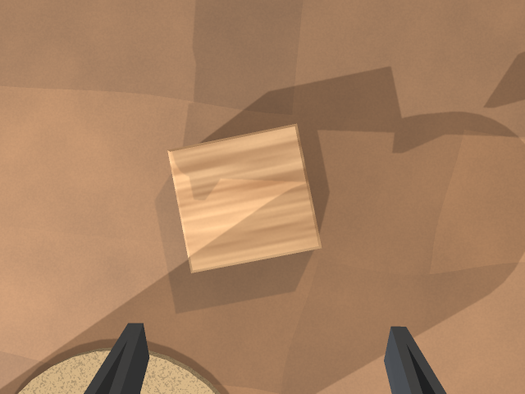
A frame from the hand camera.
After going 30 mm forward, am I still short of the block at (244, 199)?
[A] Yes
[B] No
A
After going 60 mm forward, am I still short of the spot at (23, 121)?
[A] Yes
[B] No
A
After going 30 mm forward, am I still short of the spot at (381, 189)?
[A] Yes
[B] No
A
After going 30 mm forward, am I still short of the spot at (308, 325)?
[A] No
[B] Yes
B
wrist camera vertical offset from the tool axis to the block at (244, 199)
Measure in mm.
Up by 5 mm
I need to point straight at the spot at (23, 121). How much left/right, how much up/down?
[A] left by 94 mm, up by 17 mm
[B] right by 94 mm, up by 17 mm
A
